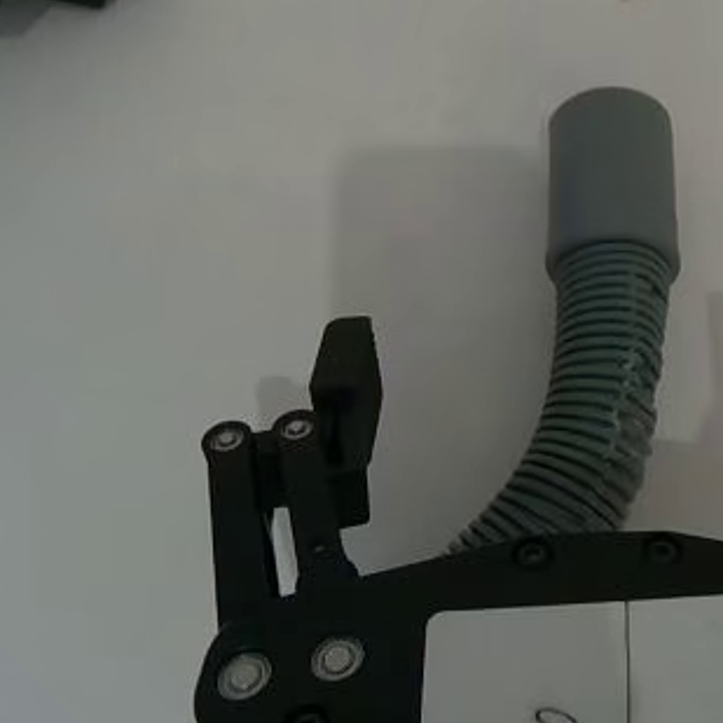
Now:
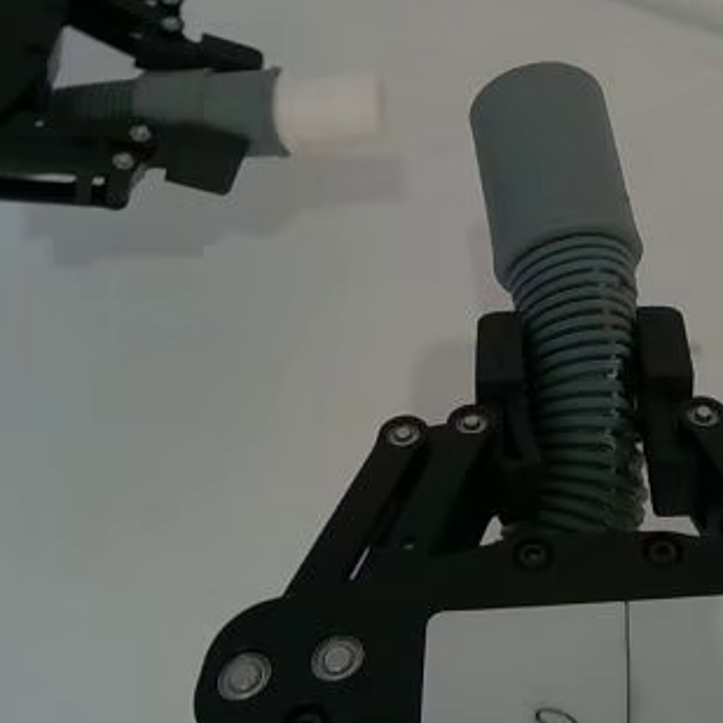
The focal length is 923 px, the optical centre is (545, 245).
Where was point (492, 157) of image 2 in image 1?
moved
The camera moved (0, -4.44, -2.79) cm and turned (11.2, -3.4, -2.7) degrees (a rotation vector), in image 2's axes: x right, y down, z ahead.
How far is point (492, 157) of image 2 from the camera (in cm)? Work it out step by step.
Same point in image 1: it moved, so can't triangulate
Depth by eye ≈ 18.9 cm
